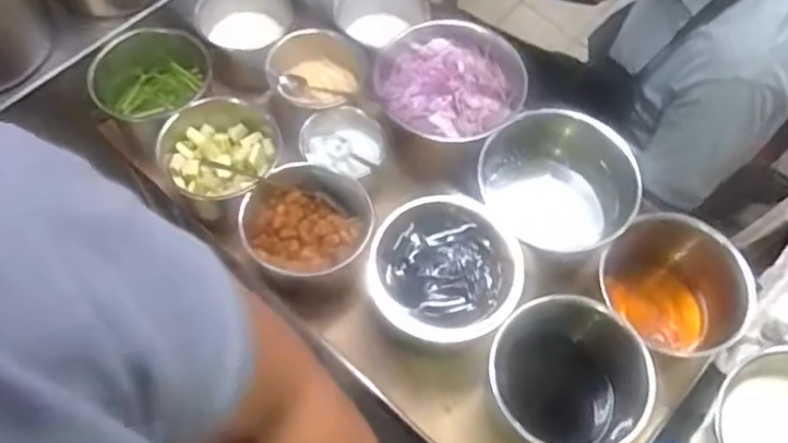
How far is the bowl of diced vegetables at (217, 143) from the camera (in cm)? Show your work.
Edges: (156, 149), (278, 149)
Real size ≈ 14.3 cm
Apparent size = 278 - 156 = 122 px
Focal length ≈ 660 px
Distance = focal length · real size / apparent size = 660 · 14.3 / 122 = 77.4 cm
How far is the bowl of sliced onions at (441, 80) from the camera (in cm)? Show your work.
Edges: (374, 80), (528, 80)
Real size ≈ 18.8 cm
Apparent size = 528 - 374 = 154 px
Distance = focal length · real size / apparent size = 660 · 18.8 / 154 = 80.6 cm
